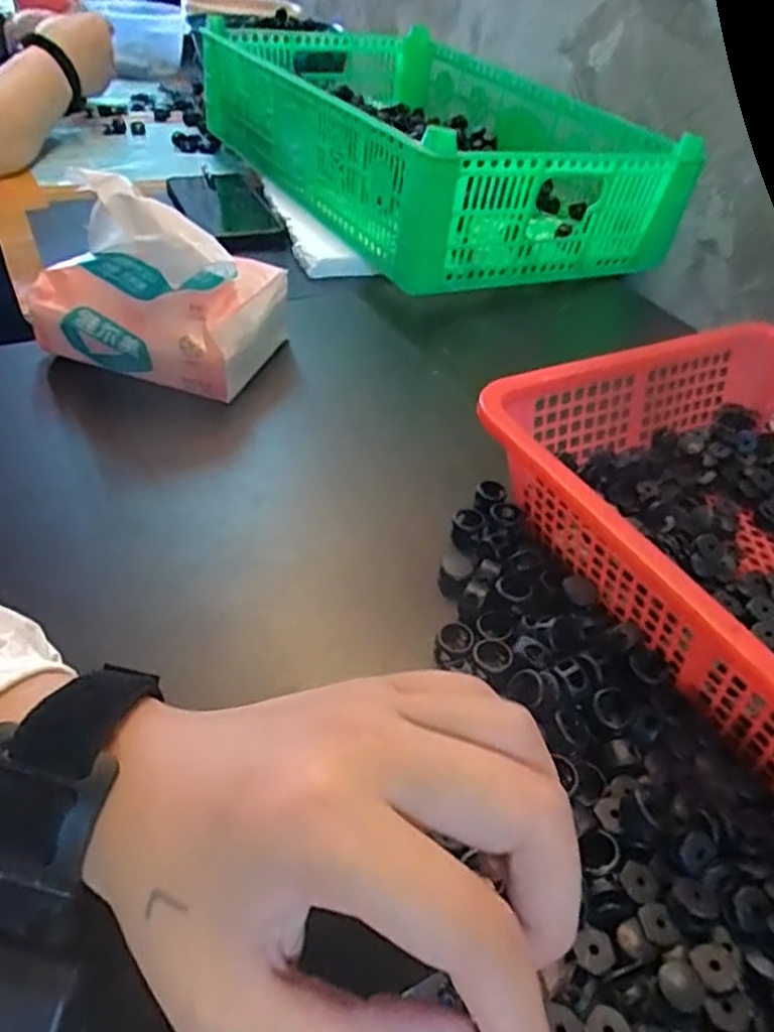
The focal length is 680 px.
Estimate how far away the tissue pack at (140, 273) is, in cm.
41.9
